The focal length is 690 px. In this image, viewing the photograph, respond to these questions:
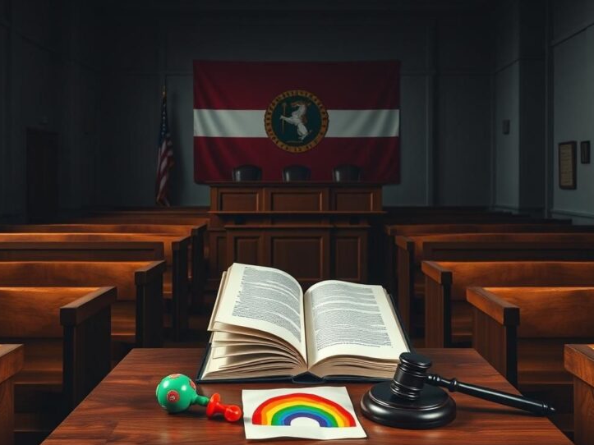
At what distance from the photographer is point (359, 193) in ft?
21.2

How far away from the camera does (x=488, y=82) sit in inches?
399

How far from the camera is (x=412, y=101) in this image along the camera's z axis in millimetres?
10116

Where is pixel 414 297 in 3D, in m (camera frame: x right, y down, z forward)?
(0.68, 0.44, 3.98)

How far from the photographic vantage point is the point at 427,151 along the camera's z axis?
10.1 m

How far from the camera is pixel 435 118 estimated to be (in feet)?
33.3

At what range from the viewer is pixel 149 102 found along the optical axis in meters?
10.1

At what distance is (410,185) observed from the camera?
10.2 metres

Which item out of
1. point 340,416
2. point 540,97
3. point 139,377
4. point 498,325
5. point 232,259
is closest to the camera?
point 340,416

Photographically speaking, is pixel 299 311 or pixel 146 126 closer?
pixel 299 311

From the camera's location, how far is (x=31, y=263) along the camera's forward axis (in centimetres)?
295

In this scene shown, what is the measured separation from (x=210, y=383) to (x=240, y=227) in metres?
5.04

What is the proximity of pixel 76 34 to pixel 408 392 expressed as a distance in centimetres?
865

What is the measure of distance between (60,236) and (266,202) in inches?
90.7

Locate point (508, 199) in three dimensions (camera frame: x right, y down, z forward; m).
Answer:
(2.86, -0.32, 9.30)

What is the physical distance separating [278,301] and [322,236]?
4.94 meters

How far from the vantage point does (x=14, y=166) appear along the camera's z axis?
730cm

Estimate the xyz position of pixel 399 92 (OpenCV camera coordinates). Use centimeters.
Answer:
(150, -190, 1005)

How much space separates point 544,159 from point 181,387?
8445 mm

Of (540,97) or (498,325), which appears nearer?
(498,325)

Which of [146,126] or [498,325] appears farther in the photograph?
[146,126]

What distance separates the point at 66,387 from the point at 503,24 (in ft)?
28.8

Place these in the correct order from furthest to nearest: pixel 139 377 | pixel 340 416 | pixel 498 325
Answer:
pixel 498 325 > pixel 139 377 > pixel 340 416
